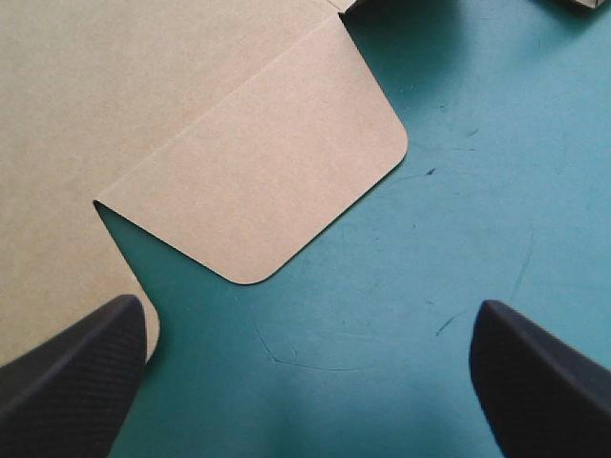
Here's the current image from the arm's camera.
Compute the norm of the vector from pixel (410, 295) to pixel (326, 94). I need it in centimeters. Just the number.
12.2
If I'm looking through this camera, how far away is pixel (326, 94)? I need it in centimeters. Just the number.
26.9
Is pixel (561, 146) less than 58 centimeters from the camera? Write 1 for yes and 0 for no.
1
